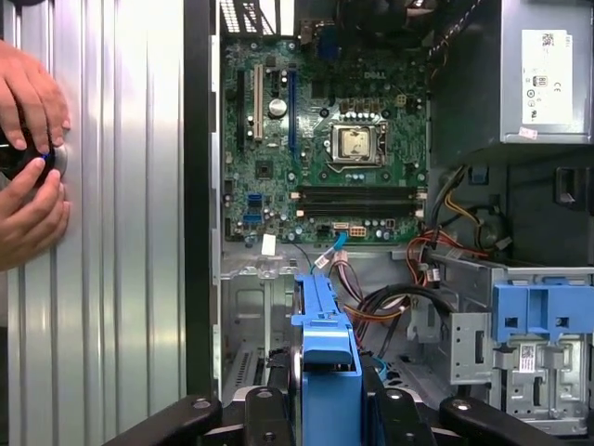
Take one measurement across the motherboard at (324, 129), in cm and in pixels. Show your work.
Actual size ≈ 23.2 cm
Edge pixels: (324, 46), (324, 242)
Size in the image = 242 − 46 = 196 px
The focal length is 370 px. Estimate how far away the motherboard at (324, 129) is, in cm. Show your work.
Depth = focal length × actual size ÷ size in the image = 370 × 23.2 ÷ 196 = 43.8 cm
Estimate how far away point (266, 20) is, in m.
0.401
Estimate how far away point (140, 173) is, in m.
0.458
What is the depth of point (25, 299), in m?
0.458
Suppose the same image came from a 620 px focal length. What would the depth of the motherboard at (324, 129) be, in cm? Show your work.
Depth = focal length × actual size ÷ size in the image = 620 × 23.2 ÷ 196 = 73.4 cm
